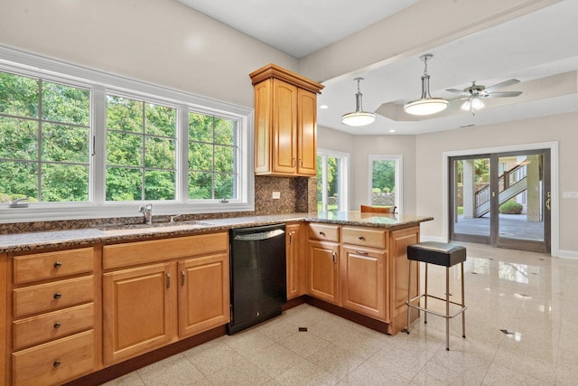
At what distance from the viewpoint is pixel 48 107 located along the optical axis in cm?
218

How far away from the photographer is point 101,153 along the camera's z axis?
2.35 meters

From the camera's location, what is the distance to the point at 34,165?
2.13 meters

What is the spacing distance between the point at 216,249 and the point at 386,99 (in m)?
3.62

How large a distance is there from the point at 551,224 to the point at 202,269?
620 cm

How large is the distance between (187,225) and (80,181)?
877 mm

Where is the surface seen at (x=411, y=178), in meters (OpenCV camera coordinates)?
(2.93, -0.35, 6.98)

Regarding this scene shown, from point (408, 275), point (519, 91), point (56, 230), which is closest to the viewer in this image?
point (56, 230)

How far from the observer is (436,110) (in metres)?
3.01

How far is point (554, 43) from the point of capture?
2807 mm

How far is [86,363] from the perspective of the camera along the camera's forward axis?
1.70 metres

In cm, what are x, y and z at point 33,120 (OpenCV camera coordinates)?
(-185, -52, 212)

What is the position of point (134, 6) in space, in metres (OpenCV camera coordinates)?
(-1.30, -1.56, 2.46)

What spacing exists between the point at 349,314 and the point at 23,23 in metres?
3.33

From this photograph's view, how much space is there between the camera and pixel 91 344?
5.64ft

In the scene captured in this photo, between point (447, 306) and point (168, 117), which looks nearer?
point (447, 306)

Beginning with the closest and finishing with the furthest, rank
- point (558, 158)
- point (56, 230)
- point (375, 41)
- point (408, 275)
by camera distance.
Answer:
point (56, 230) < point (408, 275) < point (375, 41) < point (558, 158)

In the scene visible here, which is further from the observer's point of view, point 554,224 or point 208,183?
point 554,224

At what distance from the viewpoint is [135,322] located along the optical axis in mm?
1891

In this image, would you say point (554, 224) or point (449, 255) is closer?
point (449, 255)

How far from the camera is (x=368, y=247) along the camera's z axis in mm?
2459

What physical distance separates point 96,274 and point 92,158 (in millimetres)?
1041

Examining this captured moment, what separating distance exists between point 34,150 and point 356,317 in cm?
288
